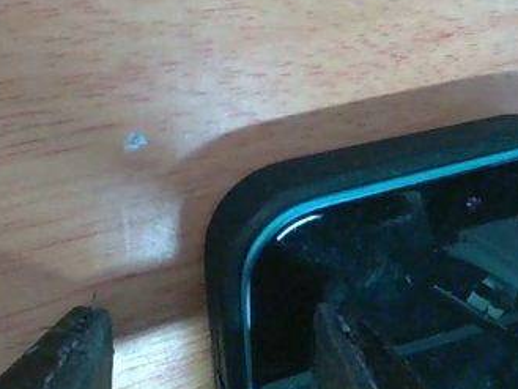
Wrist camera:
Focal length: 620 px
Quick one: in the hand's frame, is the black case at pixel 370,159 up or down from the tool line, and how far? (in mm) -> 23 up
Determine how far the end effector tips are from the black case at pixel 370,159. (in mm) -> 38
